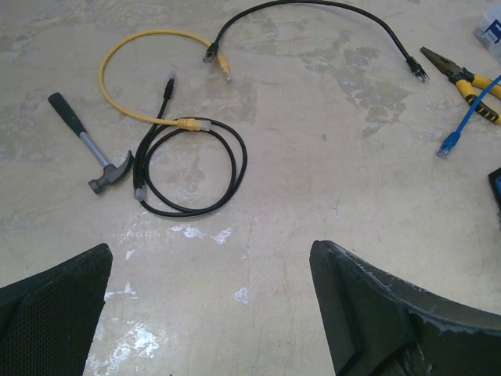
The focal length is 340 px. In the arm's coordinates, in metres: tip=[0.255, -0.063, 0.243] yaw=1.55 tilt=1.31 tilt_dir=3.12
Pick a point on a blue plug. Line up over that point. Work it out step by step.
Blue plug: at (450, 145)
Where the gripper would land: (222, 312)
Error right in the image ≈ 0.300 m
Error up in the image ≈ 0.206 m
Image right, in the arm's axes = (cos(yaw), sin(yaw)) = (cos(1.55), sin(1.55)) = (0.021, 1.000)
Image up, in the arm's axes = (-sin(yaw), cos(yaw)) = (-1.000, 0.021)
Move = error right * image right + error up * image up = 0.300 * (0.021, 1.000) + 0.206 * (-1.000, 0.021) = (-0.200, 0.304) m
Goal = tip + move = (0.255, -0.063) + (-0.200, 0.304) = (0.055, 0.241) m
Distance to move = sqrt((-0.200)^2 + 0.304^2) = 0.364 m
Already lined up (within 0.02 m)? 0.364 >= 0.02, so no
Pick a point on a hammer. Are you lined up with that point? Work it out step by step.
Hammer: at (91, 149)
Where the gripper would land: (222, 312)
Error right in the image ≈ -0.166 m
Error up in the image ≈ 0.191 m
Image right, in the arm's axes = (cos(yaw), sin(yaw)) = (cos(1.55), sin(1.55)) = (0.021, 1.000)
Image up, in the arm's axes = (-sin(yaw), cos(yaw)) = (-1.000, 0.021)
Move = error right * image right + error up * image up = -0.166 * (0.021, 1.000) + 0.191 * (-1.000, 0.021) = (-0.194, -0.162) m
Goal = tip + move = (0.255, -0.063) + (-0.194, -0.162) = (0.061, -0.225) m
Distance to move = sqrt((-0.194)^2 + (-0.162)^2) = 0.253 m
Lined up (within 0.02 m)? 0.253 >= 0.02, so no
